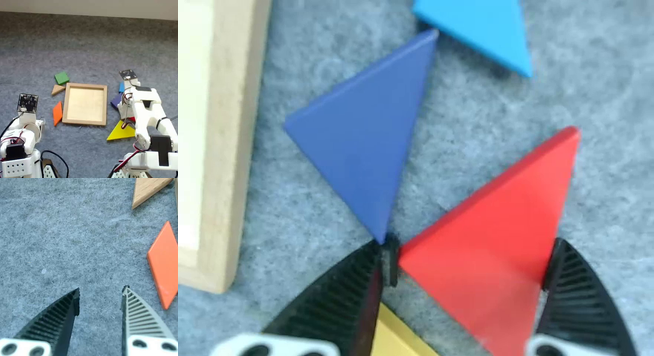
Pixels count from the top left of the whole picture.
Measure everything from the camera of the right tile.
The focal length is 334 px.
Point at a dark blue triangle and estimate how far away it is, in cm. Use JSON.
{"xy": [359, 133], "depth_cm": 9.1}
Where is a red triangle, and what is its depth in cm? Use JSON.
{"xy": [498, 231], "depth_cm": 10.2}
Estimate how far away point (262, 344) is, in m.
0.07
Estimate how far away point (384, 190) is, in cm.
9.8
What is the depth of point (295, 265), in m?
0.12
